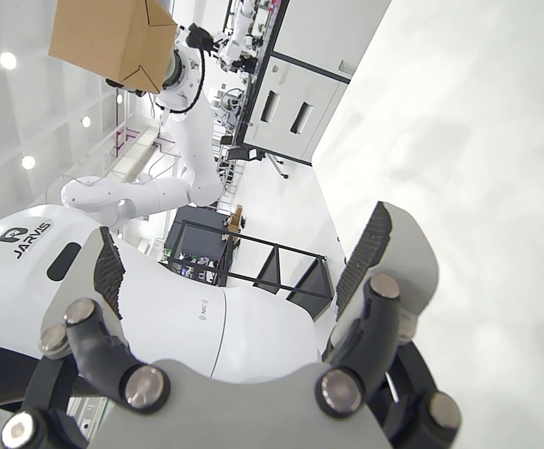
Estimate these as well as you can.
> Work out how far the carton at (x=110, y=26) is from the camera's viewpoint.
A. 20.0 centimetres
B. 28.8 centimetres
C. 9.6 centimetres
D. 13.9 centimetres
A.
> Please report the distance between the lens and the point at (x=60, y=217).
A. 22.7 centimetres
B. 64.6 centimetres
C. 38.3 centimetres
C.
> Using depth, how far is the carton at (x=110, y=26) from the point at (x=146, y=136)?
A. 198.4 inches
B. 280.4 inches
B.
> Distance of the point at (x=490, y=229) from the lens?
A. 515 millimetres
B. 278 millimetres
B.
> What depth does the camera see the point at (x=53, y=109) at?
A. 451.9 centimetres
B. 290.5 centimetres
A.
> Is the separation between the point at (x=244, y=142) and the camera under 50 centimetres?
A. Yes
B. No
B.
